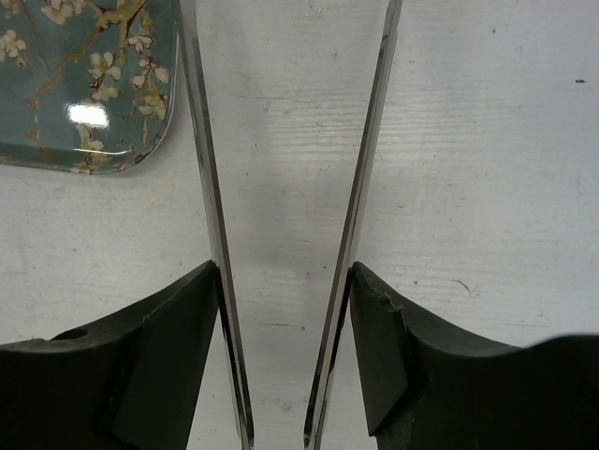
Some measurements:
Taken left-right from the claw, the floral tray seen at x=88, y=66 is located 11.6 cm left.
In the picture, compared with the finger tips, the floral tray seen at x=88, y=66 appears higher.
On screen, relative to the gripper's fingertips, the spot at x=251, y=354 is lower.
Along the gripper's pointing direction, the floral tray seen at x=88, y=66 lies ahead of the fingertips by 12.3 cm.
